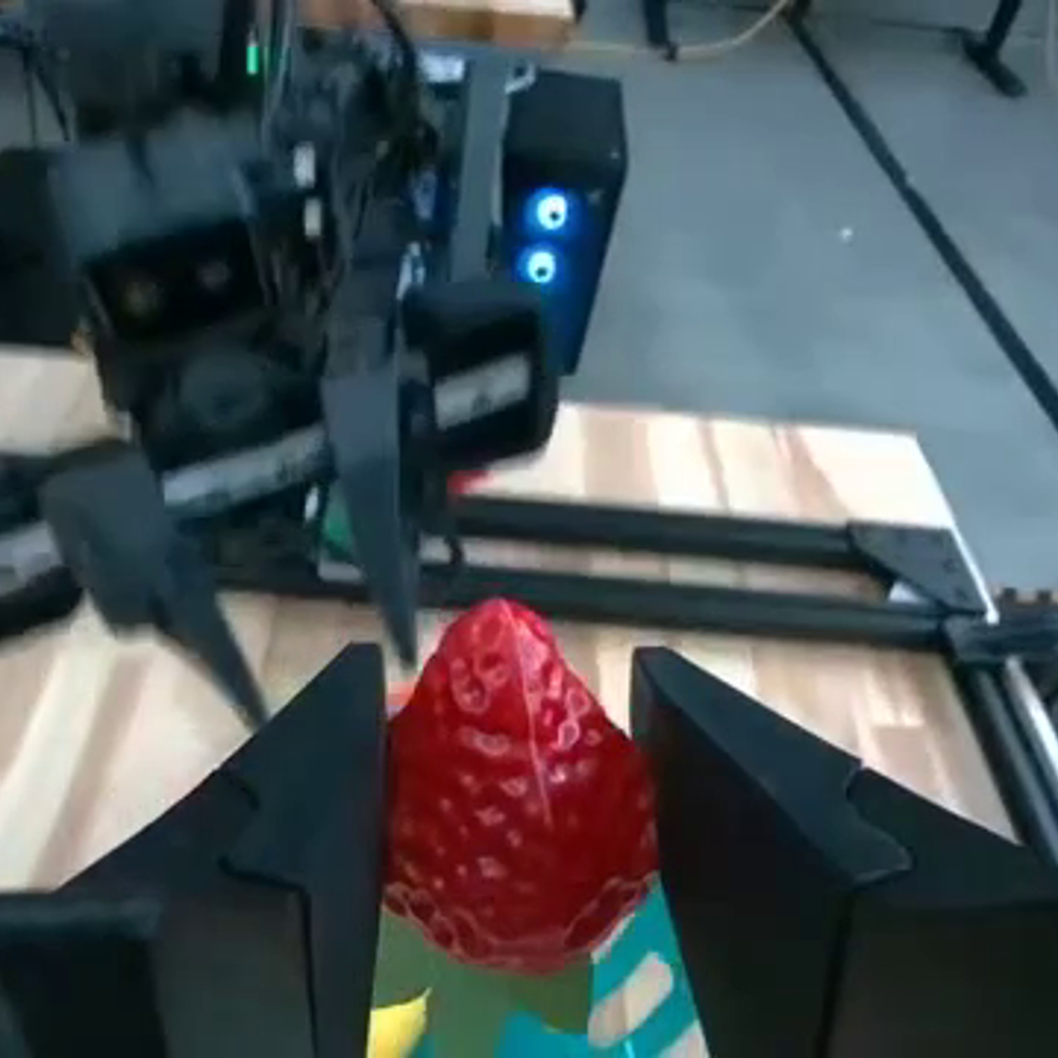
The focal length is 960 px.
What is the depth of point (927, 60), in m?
4.019
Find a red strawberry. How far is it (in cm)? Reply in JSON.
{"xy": [521, 824], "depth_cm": 9.2}
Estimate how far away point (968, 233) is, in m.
2.874
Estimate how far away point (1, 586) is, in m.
0.258
